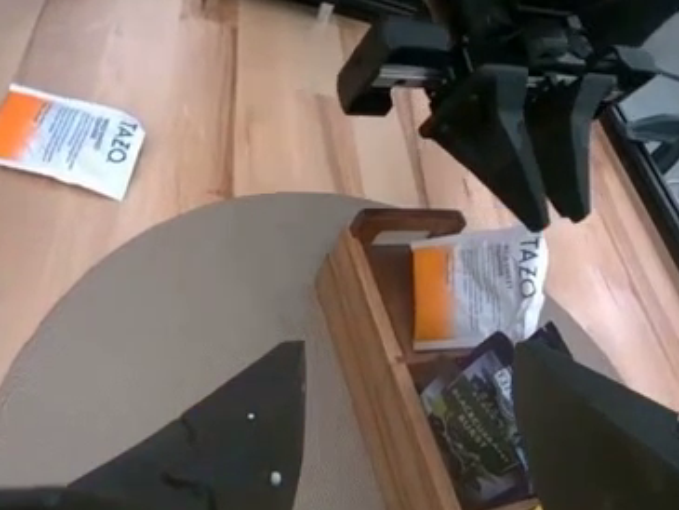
<question>To find the dark tea packet located at (467, 414) in a copy of this photo rotated 180 degrees, should you look on the right or left?
A. left
B. right</question>
<answer>A</answer>
<question>If this photo were printed and then turned round through a full circle, which side would the white packet located at (499, 283) be on, right or left?
A. left
B. right</question>
<answer>B</answer>
